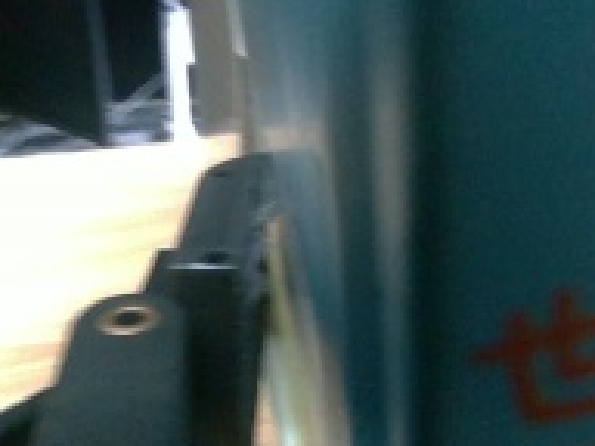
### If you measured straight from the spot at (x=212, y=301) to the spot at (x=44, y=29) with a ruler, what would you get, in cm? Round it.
170

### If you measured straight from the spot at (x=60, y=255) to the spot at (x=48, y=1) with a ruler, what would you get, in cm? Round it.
141

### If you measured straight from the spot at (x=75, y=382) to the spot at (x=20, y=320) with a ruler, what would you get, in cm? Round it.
24

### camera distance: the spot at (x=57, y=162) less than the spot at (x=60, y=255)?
no

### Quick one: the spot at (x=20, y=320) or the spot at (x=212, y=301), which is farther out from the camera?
spot at (x=20, y=320)

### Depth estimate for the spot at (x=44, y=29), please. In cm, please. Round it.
160

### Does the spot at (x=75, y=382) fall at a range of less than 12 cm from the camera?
yes

